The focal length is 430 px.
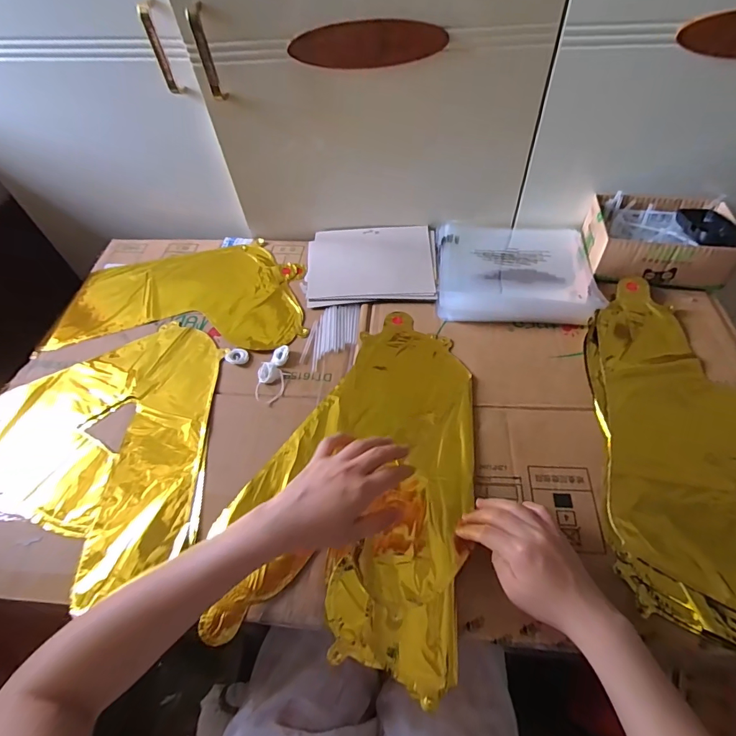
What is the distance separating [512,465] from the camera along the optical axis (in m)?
0.484

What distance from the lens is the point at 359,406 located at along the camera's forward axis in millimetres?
541

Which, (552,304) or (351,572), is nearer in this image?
(351,572)

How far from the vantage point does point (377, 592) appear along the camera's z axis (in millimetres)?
420

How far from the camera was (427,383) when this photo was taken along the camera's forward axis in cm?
55.6

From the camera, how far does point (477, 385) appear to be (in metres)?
0.547

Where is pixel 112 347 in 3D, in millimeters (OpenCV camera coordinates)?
(-384, -31, 646)

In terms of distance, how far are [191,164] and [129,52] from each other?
39.5 cm

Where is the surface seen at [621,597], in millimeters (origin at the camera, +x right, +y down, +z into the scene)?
(239, 216, 398)

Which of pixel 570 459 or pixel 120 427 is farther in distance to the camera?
pixel 120 427

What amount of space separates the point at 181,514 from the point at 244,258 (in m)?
0.435

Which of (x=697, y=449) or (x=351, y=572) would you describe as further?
(x=697, y=449)

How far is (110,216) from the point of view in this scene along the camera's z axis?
1052 mm

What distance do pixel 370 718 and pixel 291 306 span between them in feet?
1.818

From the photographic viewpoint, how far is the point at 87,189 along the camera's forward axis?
0.998m

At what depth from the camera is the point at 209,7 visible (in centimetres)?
52.2

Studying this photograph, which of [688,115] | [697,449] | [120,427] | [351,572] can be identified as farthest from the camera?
[688,115]

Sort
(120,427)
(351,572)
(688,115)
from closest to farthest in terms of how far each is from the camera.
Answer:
(351,572) < (120,427) < (688,115)

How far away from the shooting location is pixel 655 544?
16.84 inches

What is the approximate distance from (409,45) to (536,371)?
0.437 meters

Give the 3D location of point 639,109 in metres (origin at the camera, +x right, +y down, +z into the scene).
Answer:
(0.393, -0.375, 0.614)

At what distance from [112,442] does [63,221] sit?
700 millimetres

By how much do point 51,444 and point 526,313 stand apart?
69.2 cm
